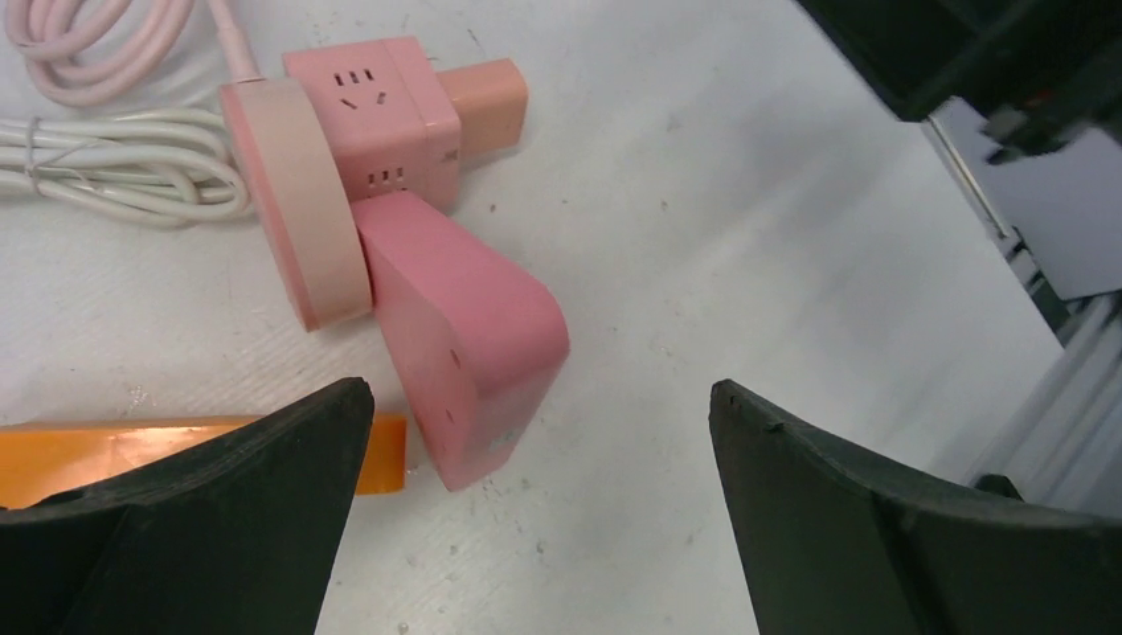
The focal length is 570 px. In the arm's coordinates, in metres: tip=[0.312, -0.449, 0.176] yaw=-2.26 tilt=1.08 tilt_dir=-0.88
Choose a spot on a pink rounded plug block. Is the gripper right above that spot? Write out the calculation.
Pink rounded plug block: pixel (469, 316)
Spot straight below the gripper: (526, 391)
Offset right in the image ≈ -0.017 m
Offset up in the image ≈ 0.019 m
Image right, in the arm's axes = (cos(yaw), sin(yaw)) = (cos(-2.26), sin(-2.26)) = (-0.636, -0.772)
Image up, in the arm's axes = (-sin(yaw), cos(yaw)) = (0.772, -0.636)
Move = offset right × image right + offset up × image up = -0.017 × (-0.636, -0.772) + 0.019 × (0.772, -0.636) = (0.025, 0.001) m
Target = tip + move = (0.312, -0.449) + (0.025, 0.001) = (0.337, -0.448) m
Distance to move = √(0.025² + 0.001²) = 0.025 m
Lined up (within 0.02 m)? 0.025 ≥ 0.02, so no
